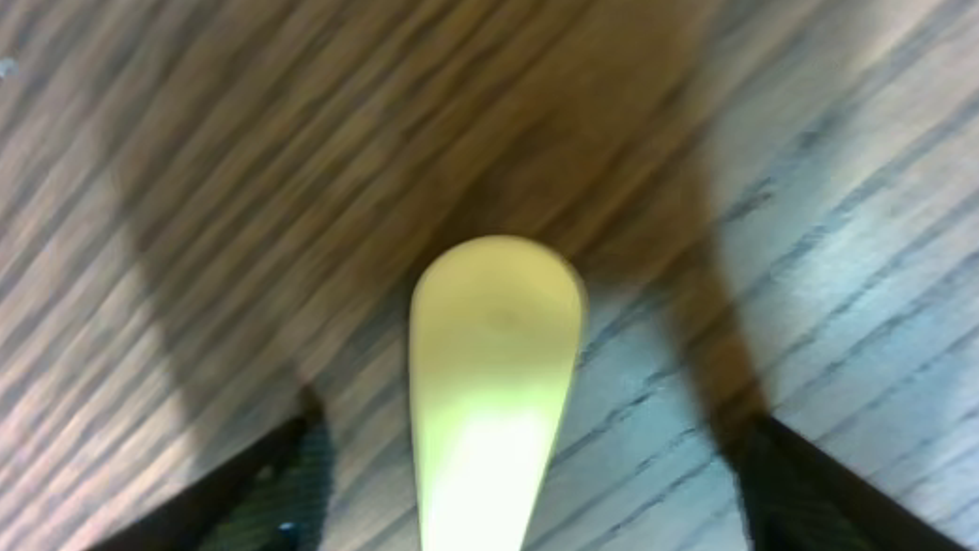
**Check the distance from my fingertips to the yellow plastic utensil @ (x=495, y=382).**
approx. 0.7 inches

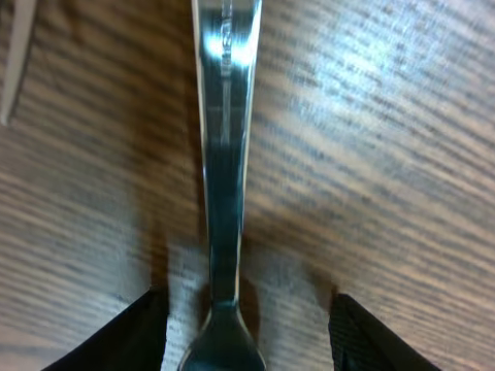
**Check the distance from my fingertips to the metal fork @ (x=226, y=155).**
approx. 1.8 inches

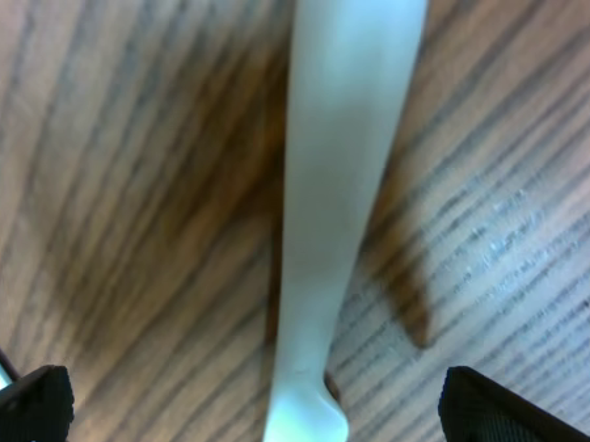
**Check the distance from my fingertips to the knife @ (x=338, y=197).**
approx. 1.9 inches

